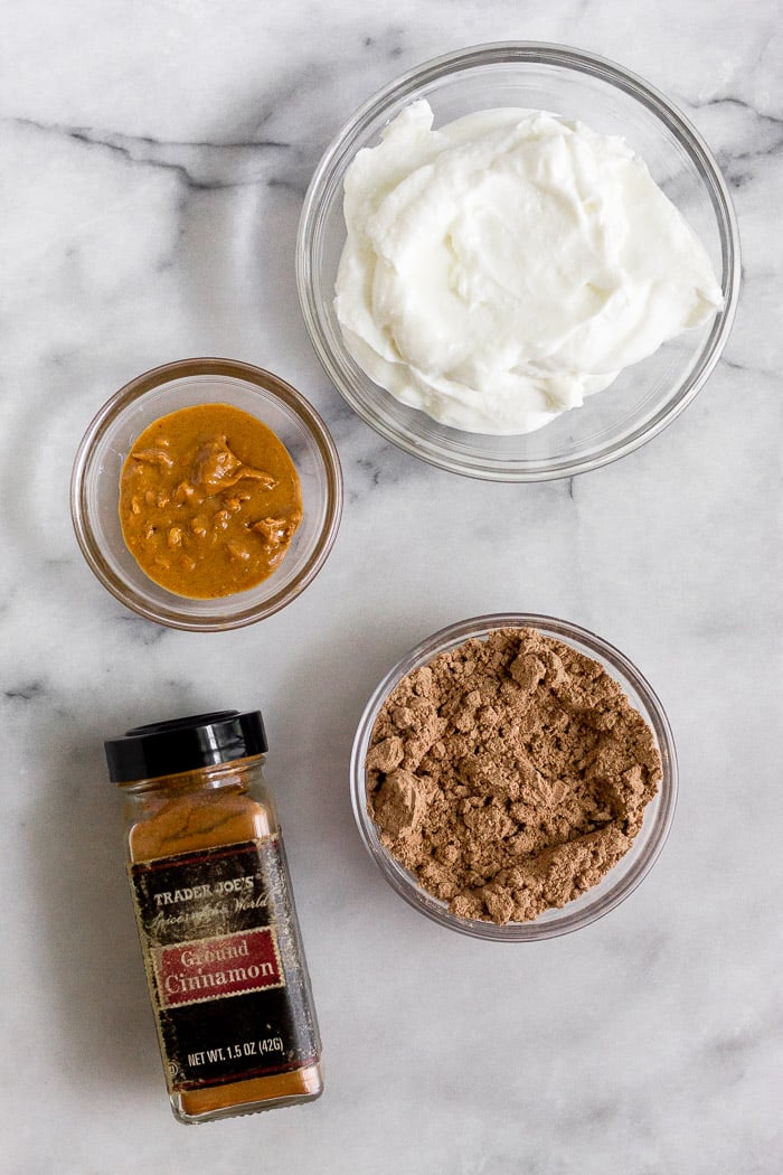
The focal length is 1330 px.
3D distance between the spice bottle located at 215,918 and the black plastic cap located at 185,745 (centimetres) = 4.7
the peanut butter in small bowl located at 209,500 depth value (centimetres) = 36.9
range to the glass bowl located at 600,113 (centimetres) = 38.4
